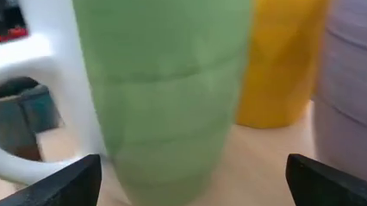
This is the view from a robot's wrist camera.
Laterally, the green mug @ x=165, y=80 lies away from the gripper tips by 0.013 m left.
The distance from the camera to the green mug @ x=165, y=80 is 0.092 m.
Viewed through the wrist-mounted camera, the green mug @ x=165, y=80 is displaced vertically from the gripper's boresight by 0.034 m up.
